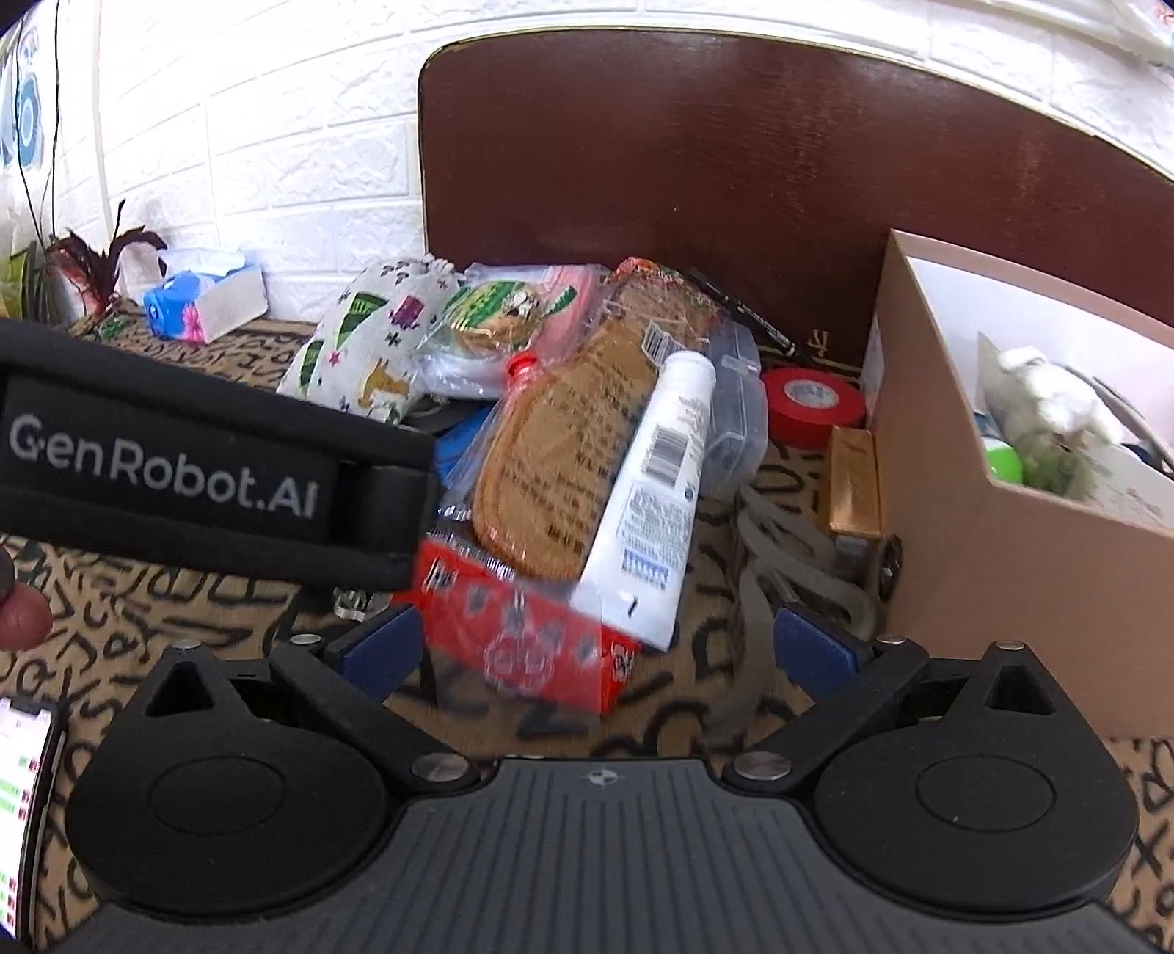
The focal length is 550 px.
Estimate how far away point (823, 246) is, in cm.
32.7
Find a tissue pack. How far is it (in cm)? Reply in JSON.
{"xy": [205, 301], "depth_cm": 43.8}
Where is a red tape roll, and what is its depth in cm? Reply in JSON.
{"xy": [811, 404], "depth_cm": 31.8}
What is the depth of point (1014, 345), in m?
0.29
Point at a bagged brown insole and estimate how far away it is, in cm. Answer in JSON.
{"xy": [565, 439], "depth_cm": 23.0}
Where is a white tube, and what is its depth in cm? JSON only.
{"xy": [650, 492], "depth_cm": 22.4}
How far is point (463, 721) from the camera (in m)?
0.18
